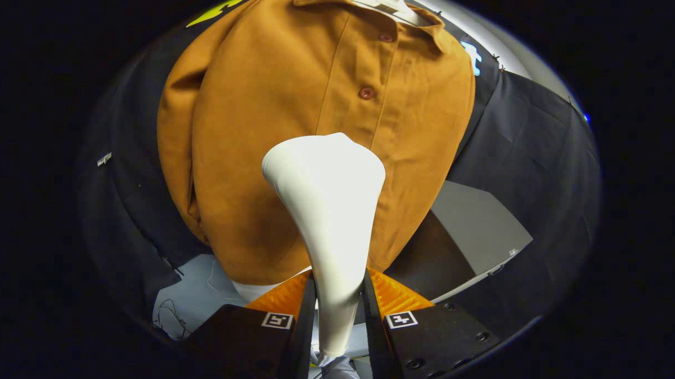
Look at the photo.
Is the camera closer to the brown jacket at column 292, row 111 than to the white garment steamer at column 328, row 210? Answer: no
Where along the depth axis is the grey panel at column 474, row 232, counting from the camera? Tell me briefly. Answer: About 25.6 cm from the camera.
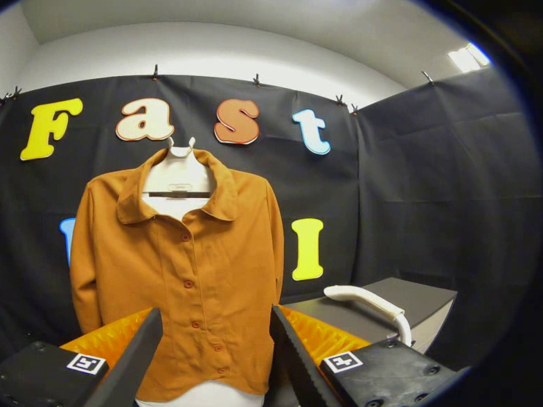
Is the camera closer to the point at column 170, row 340 than to the white steamer at column 373, row 302? Answer: yes
Where along the depth axis is the orange shirt at column 185, row 281, counting from the camera? Tell me briefly. Answer: About 35.7 cm from the camera.
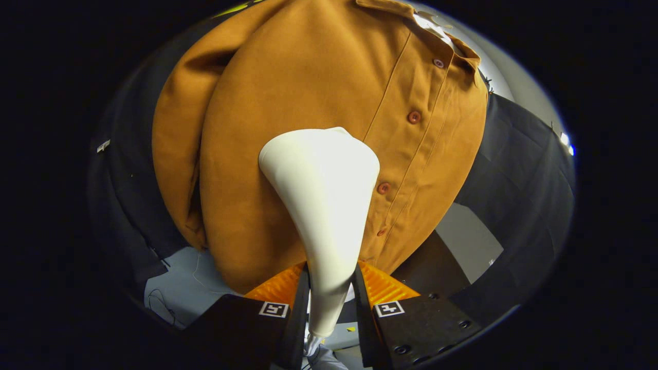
Is the camera closer to the point at column 376, row 199 than to the garment steamer at column 322, row 205? Answer: no
Where along the depth axis is the hanging brown shirt at column 288, row 102, counting from the camera? Tell me briefly. Answer: About 10.2 cm from the camera.
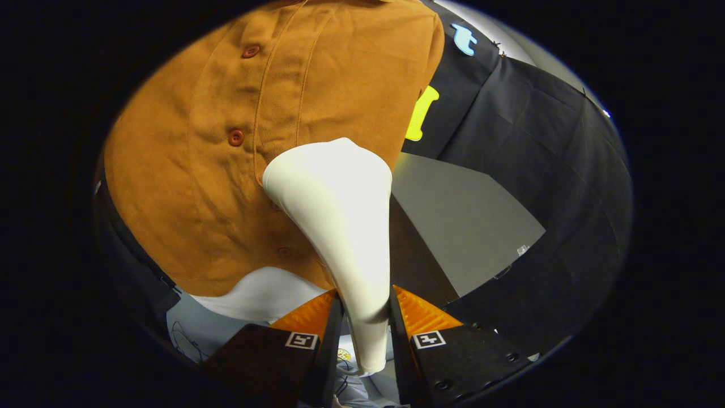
Is the camera closer to the point at column 422, row 149 than to the steamer at column 340, row 226? Answer: no
Where along the depth axis is the shirt at column 226, row 141, counting from the camera? Tell me briefly. Answer: About 11.1 cm from the camera.
